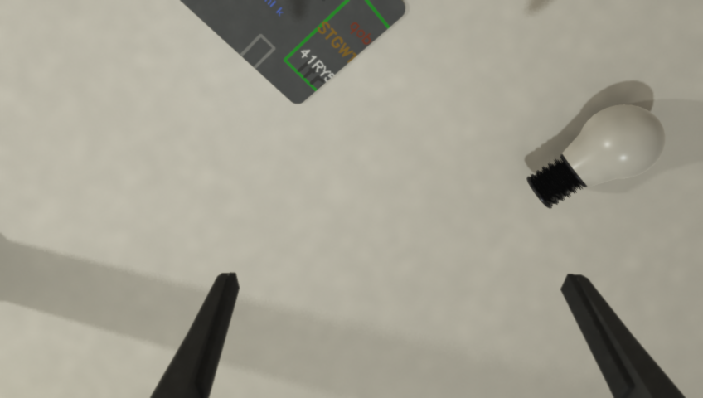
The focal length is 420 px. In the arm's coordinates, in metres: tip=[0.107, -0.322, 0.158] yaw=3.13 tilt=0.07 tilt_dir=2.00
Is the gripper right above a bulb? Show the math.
Bulb: at (603, 152)
Where the gripper would land: (373, 83)
Offset right in the picture: about 0.084 m
Offset up in the picture: about -0.017 m
Picture right, in the arm's axes = (cos(yaw), sin(yaw)) = (cos(3.13), sin(3.13)) = (-1.000, 0.012)
Picture up, in the arm's axes = (-sin(yaw), cos(yaw)) = (-0.012, -1.000)
Move = offset right * picture right + offset up * picture up = 0.084 * (-1.000, 0.012) + (-0.017) * (-0.012, -1.000) = (-0.084, 0.018) m
Target = tip + move = (0.107, -0.322) + (-0.084, 0.018) = (0.023, -0.304) m
Length of the move = sqrt((-0.084)^2 + 0.018^2) = 0.086 m
Lined up (within 0.02 m)? 0.086 >= 0.02, so no
